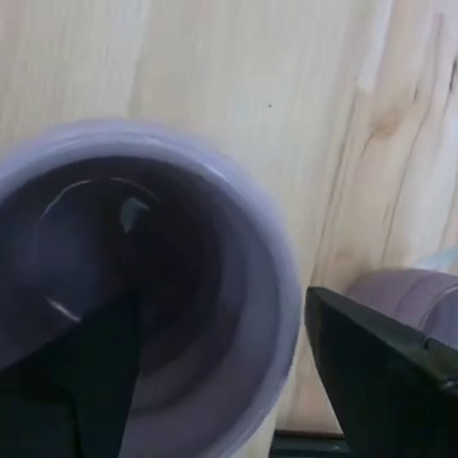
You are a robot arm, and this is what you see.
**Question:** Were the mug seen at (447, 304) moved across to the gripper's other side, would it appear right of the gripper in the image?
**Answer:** no

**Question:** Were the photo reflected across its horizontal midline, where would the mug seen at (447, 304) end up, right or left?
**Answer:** right

